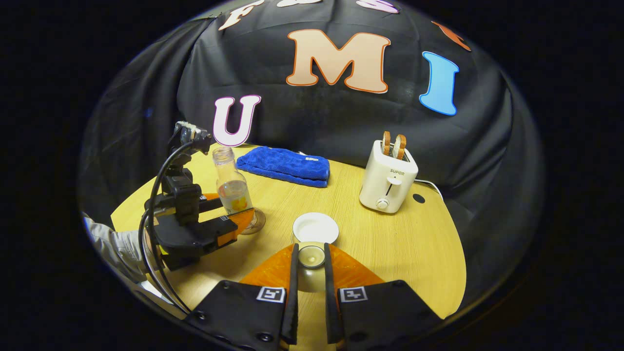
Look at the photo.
### Is it point (241, 152) or point (309, 199) that's closer to the camera?
A. point (241, 152) B. point (309, 199)
B. point (309, 199)

### Is it point (401, 190) or point (436, 125) that's closer to the camera?
A. point (436, 125) B. point (401, 190)
B. point (401, 190)

### What's the distance to point (257, 210) from the camera position?
A. 12.9 centimeters B. 37.6 centimeters C. 22.0 centimeters
B. 37.6 centimeters

### How far away from the viewer does point (396, 192) sit?
A. 78.9 centimeters B. 35.9 centimeters C. 173.3 centimeters
B. 35.9 centimeters

